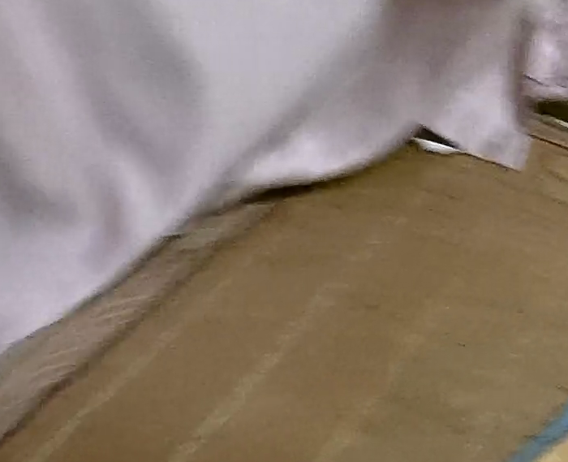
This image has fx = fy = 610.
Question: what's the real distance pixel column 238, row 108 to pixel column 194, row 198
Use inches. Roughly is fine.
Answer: 3 inches

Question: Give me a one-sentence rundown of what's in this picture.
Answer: A slightly blurry close-up of pale, whitish fabric draped over a brown surface with faint lighter stripes, with a bit of blue at the lower right corner.

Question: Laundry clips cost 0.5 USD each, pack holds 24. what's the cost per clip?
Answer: 0.5 USD each

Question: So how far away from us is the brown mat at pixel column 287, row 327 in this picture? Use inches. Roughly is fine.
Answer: 15 inches

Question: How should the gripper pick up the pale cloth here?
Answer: Pinch it gently near a loose edge and lift slowly so it doesn't snag or drag.

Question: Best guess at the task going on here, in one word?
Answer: Folding

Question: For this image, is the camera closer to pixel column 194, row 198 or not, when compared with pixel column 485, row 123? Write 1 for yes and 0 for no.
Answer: 1

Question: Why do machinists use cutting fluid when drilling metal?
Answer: It cools and lubricates the cut, so the bit lasts longer and the hole comes out cleaner.

